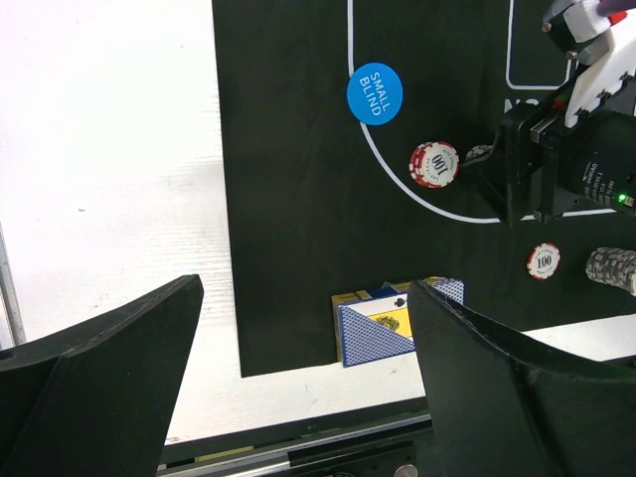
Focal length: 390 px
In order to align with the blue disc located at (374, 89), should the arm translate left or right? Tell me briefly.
Measured against the claw, the blue disc located at (374, 89) lies right.

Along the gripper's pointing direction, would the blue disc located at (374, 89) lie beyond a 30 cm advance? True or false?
false

